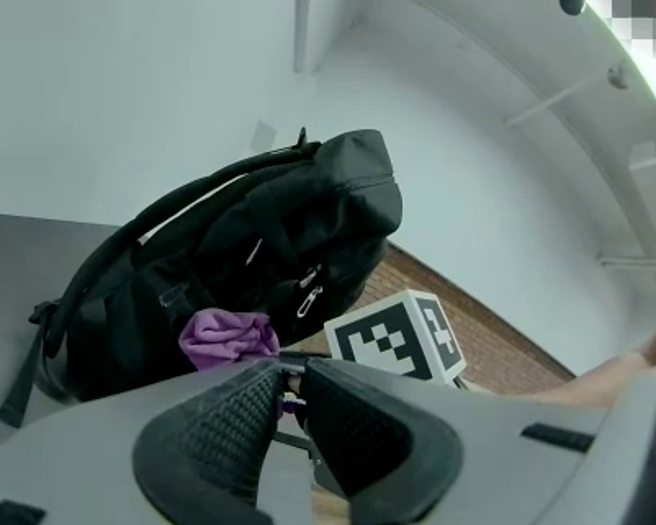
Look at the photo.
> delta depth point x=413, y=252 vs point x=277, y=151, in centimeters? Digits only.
163
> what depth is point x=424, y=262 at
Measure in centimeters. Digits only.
196
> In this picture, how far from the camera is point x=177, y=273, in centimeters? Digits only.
22
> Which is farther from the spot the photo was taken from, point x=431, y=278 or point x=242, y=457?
point x=431, y=278
